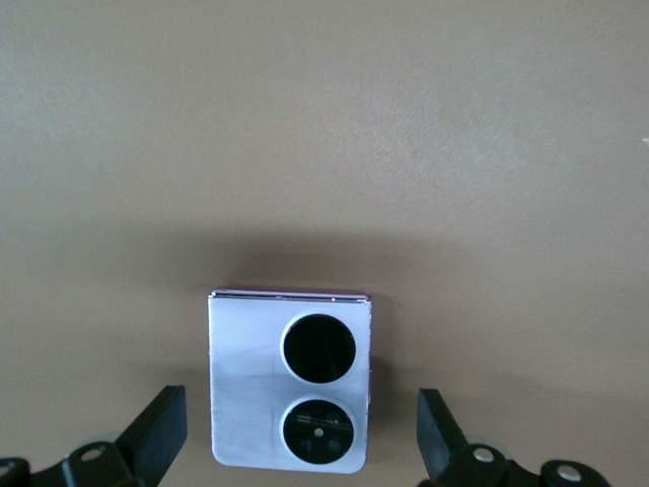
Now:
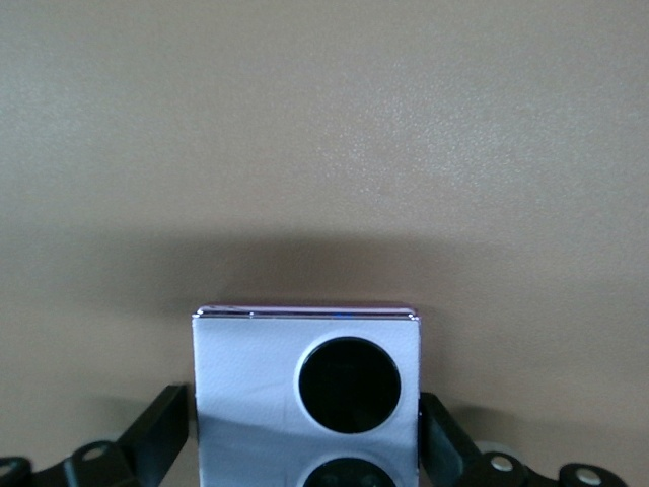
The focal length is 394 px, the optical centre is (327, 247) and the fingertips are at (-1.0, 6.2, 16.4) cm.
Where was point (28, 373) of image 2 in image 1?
[78, 340]
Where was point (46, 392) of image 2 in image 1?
[91, 354]
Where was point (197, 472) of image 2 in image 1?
[209, 409]
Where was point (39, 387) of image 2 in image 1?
[85, 350]
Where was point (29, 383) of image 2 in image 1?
[78, 347]
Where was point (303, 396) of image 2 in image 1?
[286, 356]
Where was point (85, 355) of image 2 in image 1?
[122, 327]
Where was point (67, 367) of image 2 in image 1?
[107, 336]
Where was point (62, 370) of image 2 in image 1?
[103, 338]
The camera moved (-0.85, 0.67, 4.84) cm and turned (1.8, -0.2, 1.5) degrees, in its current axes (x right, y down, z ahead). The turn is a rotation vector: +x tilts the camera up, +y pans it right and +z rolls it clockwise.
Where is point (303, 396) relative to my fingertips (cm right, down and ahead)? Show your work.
Match in image 1: (286, 356)
Lens distortion: small
Corrected for the turn = (286, 356) rotated by (-1.8, 0.2, -1.5) degrees = (290, 370)
Shift in y = 370 - 396 = -26 px
Pixels from centre = 370 - 247 = 123 px
Depth = (focal length · move down - pixels from centre · move ahead) / shift = (394 · 0.67 - 123 · 4.84) / (-26) = (263.98 - 595.32) / (-26) = -331.34 / (-26) = 12.7 cm
Right of the camera = (x - centre x) · depth / focal length = (303 - 327) · 12.7 / 394 = -0.8 cm
Down from the camera = (y - centre y) · depth / focal length = (396 - 247) · 12.7 / 394 = 4.8 cm
Offset = (right, down, depth) - fingertips = (-0.8, 4.8, 12.7) - (-1.0, 6.2, 16.4) = (0.2, -1.4, -3.7) cm
If I closed now, would that point be between the fingertips? maybe
